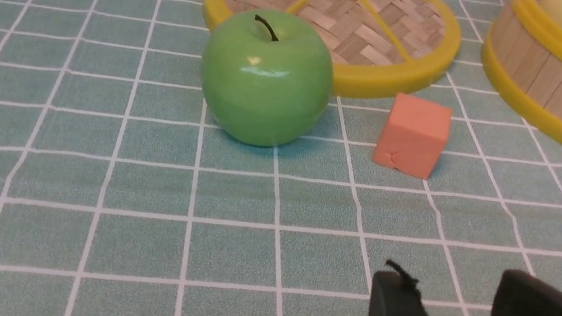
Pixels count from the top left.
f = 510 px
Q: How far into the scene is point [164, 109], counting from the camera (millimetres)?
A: 332 mm
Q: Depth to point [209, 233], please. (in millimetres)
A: 267 mm
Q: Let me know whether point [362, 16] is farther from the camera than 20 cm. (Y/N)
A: Y
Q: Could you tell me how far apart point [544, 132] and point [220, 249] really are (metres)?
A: 0.273 m
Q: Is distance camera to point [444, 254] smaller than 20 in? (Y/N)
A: Y
